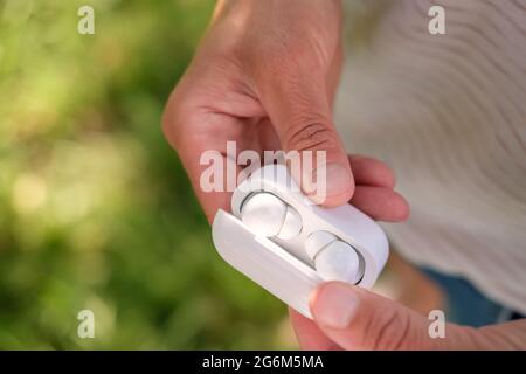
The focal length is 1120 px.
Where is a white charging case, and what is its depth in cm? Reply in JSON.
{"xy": [291, 254], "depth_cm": 39.8}
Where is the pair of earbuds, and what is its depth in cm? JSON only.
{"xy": [291, 227], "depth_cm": 39.3}
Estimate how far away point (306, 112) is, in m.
0.394
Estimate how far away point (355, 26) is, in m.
0.470
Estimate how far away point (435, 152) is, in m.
0.464
